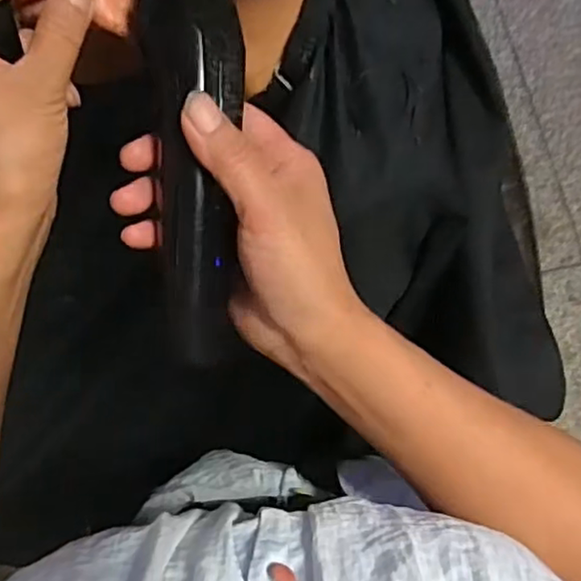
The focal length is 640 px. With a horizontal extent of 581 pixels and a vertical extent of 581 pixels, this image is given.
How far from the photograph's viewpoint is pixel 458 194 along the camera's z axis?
450 mm

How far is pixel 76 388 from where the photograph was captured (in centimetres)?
55.6

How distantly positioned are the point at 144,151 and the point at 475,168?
25.8 cm

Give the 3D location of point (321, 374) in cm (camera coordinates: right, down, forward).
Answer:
(1.4, 3.9, 29.2)

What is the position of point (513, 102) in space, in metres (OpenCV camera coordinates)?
(0.491, -0.409, 1.527)

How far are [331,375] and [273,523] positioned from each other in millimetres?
71

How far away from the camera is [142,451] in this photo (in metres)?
0.575

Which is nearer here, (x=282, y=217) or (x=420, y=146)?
(x=282, y=217)

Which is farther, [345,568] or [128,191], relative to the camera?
[128,191]

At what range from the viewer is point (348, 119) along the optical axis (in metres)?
0.396

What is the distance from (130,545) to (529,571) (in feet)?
0.502

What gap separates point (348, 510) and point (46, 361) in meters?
0.367

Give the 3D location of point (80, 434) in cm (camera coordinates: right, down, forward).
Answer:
(-18.9, 13.1, 55.5)

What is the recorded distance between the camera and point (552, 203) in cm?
145.7

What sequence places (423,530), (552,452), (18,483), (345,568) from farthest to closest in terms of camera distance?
(18,483), (552,452), (423,530), (345,568)

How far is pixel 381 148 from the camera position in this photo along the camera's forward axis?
1.294 feet

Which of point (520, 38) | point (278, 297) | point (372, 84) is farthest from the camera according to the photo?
point (520, 38)

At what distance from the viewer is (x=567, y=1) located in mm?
1624

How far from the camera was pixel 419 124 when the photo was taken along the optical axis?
0.406 m

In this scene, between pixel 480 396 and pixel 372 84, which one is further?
pixel 372 84

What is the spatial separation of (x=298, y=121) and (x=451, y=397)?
190mm

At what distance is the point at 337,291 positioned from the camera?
0.280 metres
